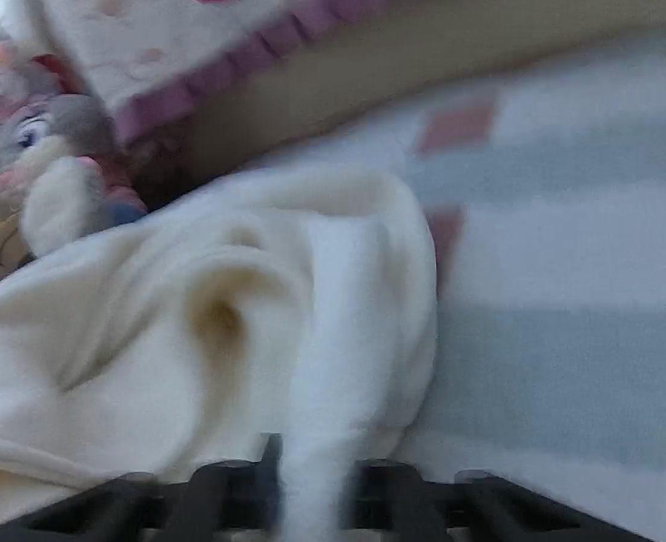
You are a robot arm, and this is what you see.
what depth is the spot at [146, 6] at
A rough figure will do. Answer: 17in
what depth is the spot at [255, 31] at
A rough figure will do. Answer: 17in
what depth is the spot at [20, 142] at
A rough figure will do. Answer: 21in
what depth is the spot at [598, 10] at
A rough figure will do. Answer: 10in
